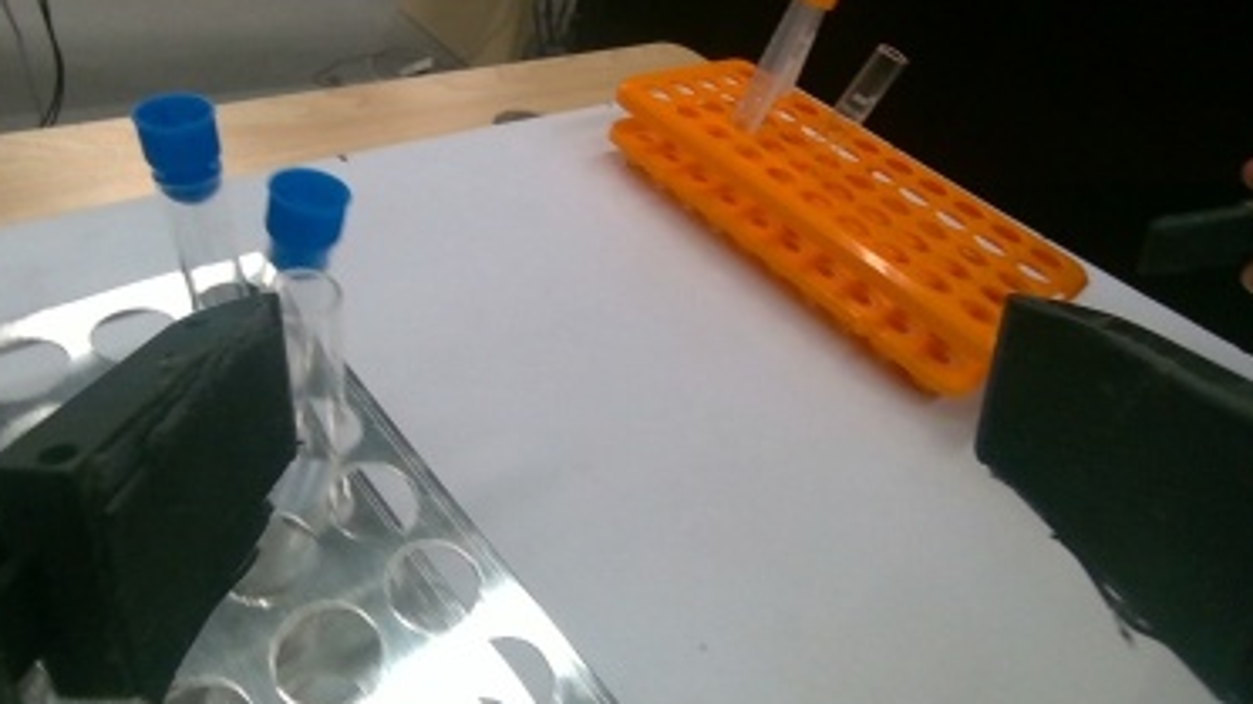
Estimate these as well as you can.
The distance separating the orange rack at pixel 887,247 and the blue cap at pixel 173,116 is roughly 30.4 centimetres.
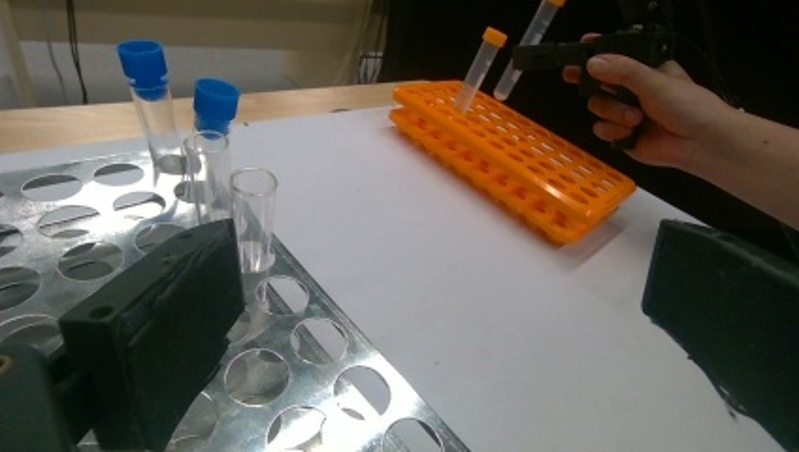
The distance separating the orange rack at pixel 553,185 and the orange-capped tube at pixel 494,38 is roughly 15.1 centimetres.
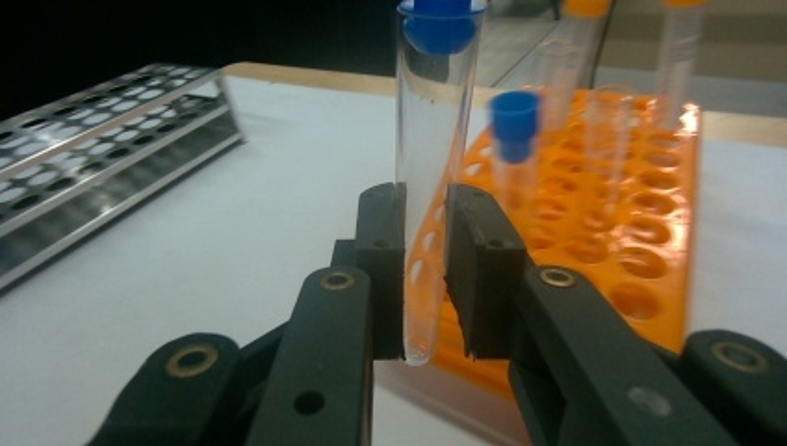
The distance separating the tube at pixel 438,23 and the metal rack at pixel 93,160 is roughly 34.5 centimetres.
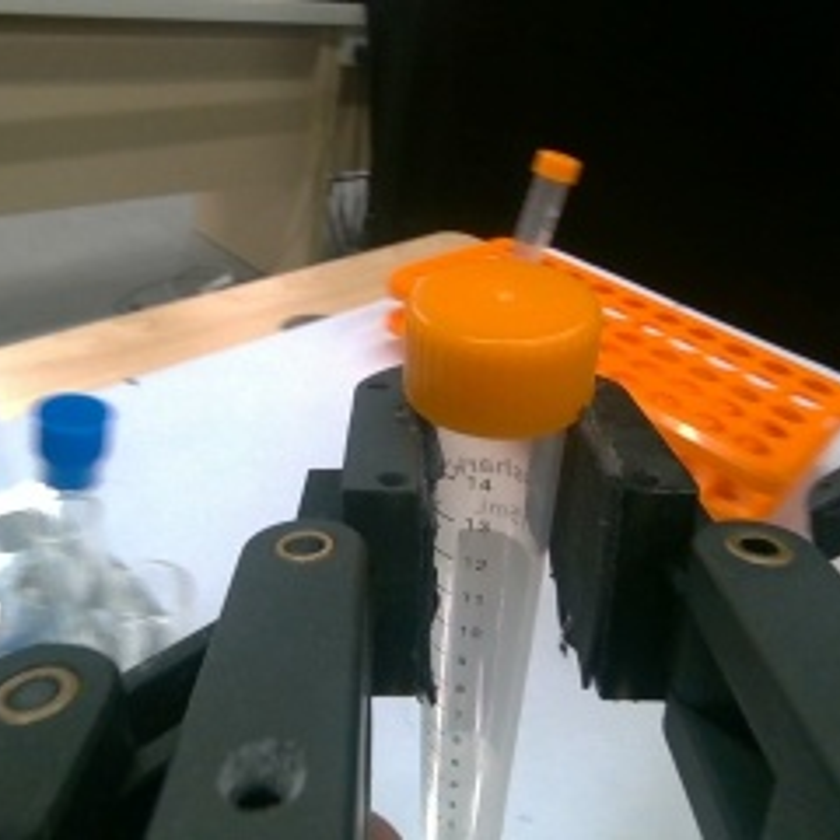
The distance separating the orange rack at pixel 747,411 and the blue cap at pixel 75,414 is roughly 31.2 centimetres.
